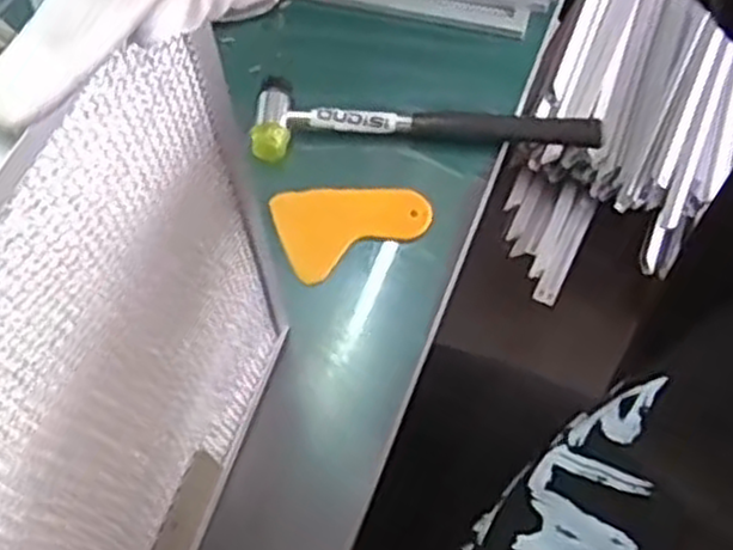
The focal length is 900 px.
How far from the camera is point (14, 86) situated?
214 millimetres

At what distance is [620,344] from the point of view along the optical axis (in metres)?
0.81

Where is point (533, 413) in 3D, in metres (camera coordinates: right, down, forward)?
(0.134, 0.109, 0.730)

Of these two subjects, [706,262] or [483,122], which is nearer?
[706,262]

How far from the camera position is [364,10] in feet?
2.25

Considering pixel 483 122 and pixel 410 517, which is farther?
pixel 410 517

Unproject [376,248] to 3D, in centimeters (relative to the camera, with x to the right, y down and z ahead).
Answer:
(0.7, -1.9, 60.2)

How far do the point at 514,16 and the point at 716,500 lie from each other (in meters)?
0.46

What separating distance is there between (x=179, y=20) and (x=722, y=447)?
0.22 m

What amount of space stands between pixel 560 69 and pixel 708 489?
1.654 ft

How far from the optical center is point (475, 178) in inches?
24.54

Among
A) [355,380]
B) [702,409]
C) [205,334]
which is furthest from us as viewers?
[355,380]

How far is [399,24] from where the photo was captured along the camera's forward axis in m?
0.70

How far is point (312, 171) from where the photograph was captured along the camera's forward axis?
62.4 centimetres

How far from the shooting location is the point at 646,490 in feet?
1.03

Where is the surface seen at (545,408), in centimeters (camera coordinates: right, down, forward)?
(14.4, 10.5, 73.1)

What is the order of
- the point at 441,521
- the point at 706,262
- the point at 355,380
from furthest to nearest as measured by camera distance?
1. the point at 441,521
2. the point at 355,380
3. the point at 706,262

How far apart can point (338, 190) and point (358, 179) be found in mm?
18

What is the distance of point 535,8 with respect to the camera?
0.67 metres

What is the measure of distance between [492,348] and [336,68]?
0.28 meters

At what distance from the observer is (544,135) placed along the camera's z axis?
0.62 meters

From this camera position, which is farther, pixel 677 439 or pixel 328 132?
pixel 328 132

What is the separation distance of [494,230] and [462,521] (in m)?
0.25
